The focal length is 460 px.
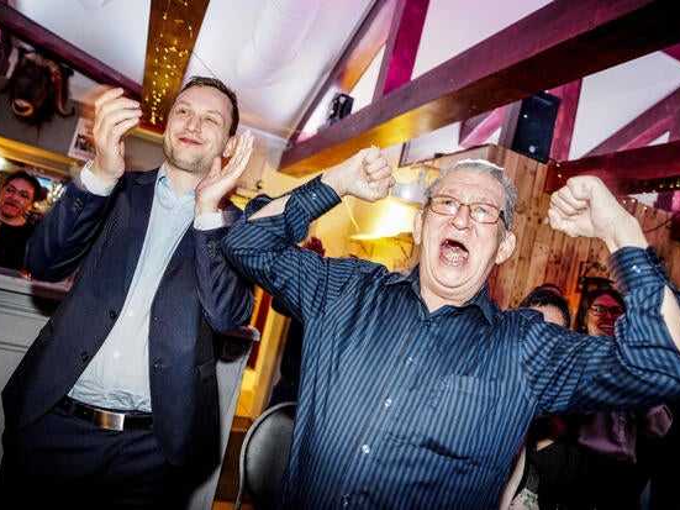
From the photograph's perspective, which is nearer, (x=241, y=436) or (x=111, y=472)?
(x=111, y=472)

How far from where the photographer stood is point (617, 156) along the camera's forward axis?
470 centimetres

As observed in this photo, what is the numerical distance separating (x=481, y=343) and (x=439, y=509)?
486mm

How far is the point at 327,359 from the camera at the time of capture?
146 centimetres

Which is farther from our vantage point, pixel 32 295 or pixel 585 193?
pixel 32 295

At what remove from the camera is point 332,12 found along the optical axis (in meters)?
5.45

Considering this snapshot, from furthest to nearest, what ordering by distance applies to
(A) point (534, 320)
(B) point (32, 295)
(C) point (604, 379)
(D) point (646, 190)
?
(D) point (646, 190) → (B) point (32, 295) → (A) point (534, 320) → (C) point (604, 379)

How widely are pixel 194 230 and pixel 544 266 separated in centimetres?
484

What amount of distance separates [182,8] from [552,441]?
369 cm

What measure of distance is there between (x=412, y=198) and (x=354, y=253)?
9.29 feet

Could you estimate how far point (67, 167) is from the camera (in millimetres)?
7686

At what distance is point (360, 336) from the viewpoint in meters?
1.47

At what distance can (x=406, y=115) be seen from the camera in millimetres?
4045

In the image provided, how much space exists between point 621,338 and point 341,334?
79cm

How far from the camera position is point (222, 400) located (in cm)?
256

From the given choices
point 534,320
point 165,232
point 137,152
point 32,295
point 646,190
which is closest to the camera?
point 534,320

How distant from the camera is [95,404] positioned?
1.61 m

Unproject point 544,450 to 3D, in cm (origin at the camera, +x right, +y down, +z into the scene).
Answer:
(103, 98, 229)

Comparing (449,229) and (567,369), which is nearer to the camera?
(567,369)

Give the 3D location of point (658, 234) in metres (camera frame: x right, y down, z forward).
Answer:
(4.32, -0.29, 6.15)

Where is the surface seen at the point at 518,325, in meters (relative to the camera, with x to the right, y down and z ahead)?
(0.57, 0.22, 1.46)

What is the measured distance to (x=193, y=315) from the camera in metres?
1.64

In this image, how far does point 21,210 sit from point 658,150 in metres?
5.82
